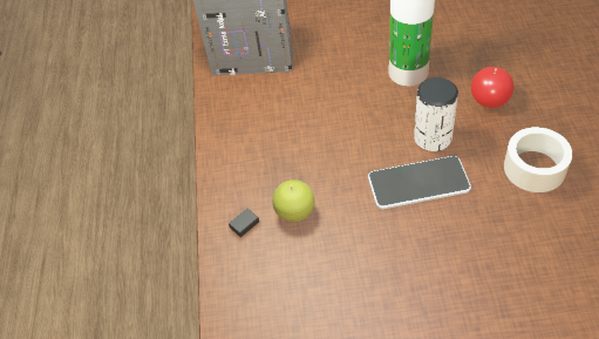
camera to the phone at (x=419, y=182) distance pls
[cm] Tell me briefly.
Maybe 114.5 cm.
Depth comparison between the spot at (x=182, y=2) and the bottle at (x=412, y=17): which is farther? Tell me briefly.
The spot at (x=182, y=2) is the farther one.
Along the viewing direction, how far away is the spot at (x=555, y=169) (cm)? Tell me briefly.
It's roughly 108.9 cm from the lens.
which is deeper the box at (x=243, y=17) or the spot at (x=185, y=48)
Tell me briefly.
The spot at (x=185, y=48) is more distant.
